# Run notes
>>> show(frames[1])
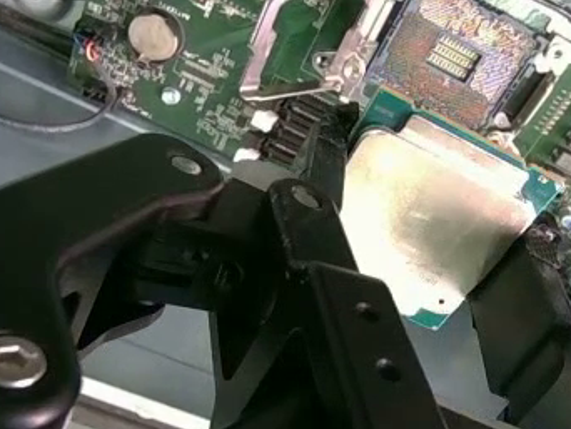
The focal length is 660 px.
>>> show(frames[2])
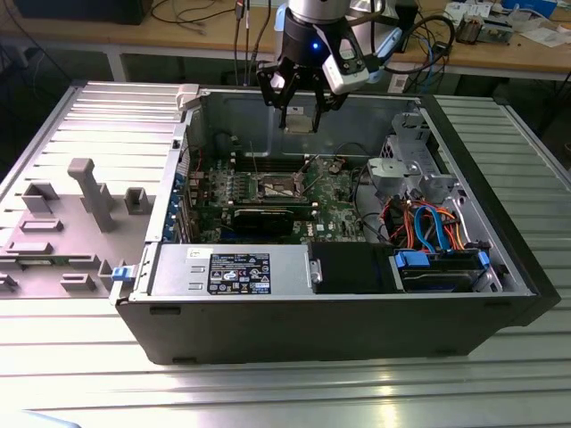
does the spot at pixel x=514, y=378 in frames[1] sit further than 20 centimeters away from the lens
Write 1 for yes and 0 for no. 0
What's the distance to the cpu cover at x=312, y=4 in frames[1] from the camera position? 27.0 centimeters
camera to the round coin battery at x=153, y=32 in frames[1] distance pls 28.2 centimeters
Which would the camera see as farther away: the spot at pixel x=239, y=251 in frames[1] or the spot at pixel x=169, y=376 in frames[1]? The spot at pixel x=169, y=376 in frames[1]
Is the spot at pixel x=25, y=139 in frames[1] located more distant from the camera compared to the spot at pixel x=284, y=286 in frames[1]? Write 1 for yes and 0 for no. 1
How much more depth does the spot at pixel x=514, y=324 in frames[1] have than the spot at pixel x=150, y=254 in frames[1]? 2.9 centimeters
